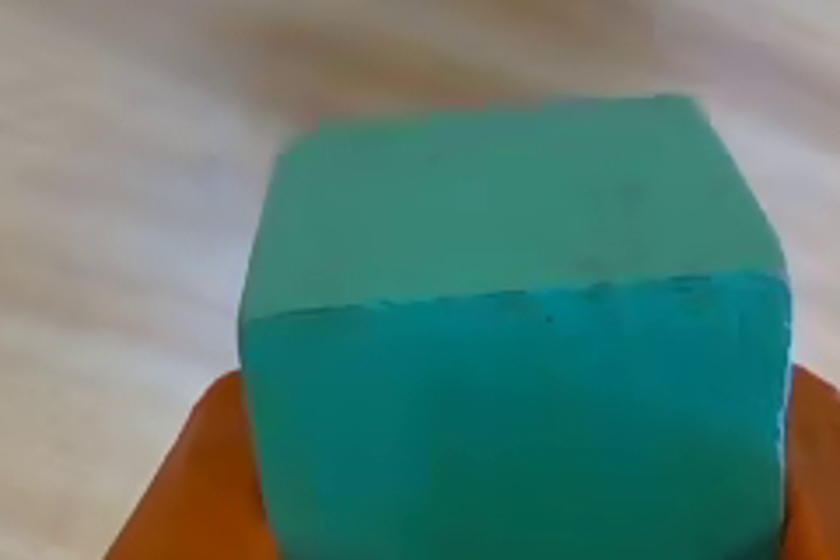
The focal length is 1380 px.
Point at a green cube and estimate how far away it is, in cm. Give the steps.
Location: (519, 404)
Edges: (254, 433), (788, 389)
Apparent size = sqrt((788 - 254)^2 + (433 - 389)^2) = 536 px
Physical size ≈ 3.9 cm
Depth = focal length * physical size / apparent size = 1380 * 3.9 / 536 = 10.0 cm
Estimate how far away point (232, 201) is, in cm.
18.5
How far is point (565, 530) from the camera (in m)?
0.106
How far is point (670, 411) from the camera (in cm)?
10.1
